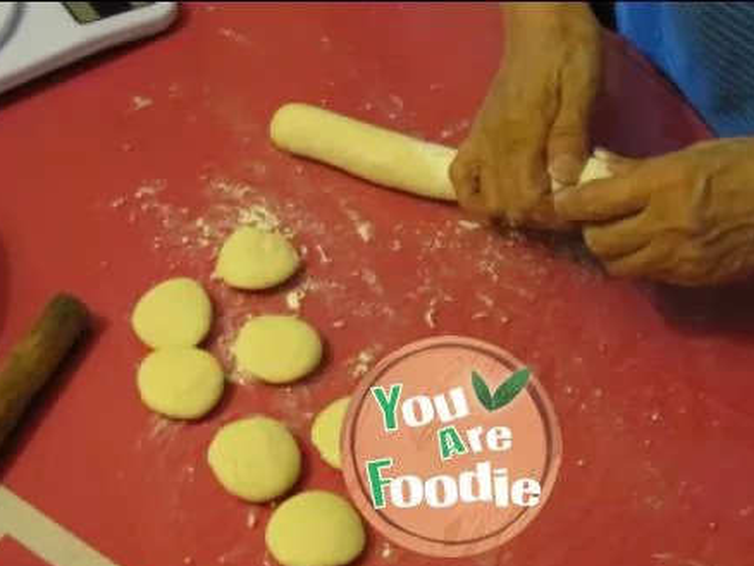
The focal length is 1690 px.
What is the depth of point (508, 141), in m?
0.994
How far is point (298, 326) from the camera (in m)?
0.972
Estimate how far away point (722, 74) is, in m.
1.109
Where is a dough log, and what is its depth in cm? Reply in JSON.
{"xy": [377, 152], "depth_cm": 103.3}
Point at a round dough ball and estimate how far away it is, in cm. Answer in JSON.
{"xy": [255, 458], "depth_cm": 91.8}
